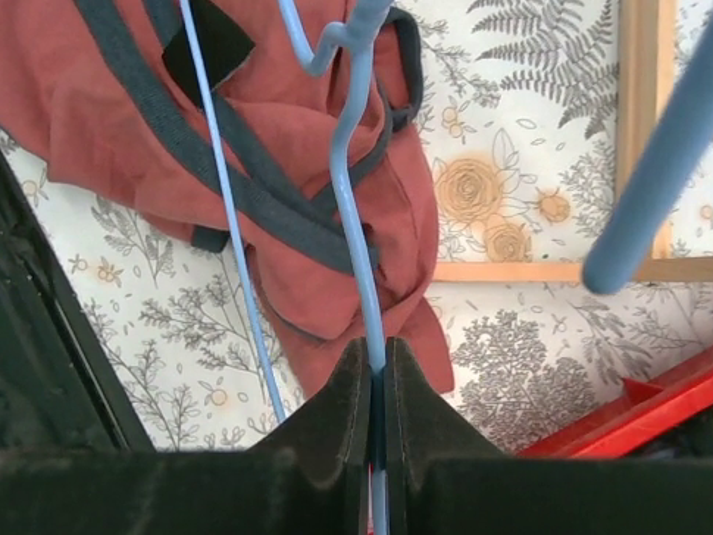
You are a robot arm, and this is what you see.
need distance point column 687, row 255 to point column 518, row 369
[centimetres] about 13.7 cm
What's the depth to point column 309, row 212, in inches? about 11.3 in
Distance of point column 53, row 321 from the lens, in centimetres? about 33.7 cm
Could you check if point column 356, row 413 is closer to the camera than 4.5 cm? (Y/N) N
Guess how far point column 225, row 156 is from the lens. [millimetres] about 265 mm
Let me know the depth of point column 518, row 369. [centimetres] about 35.4 cm
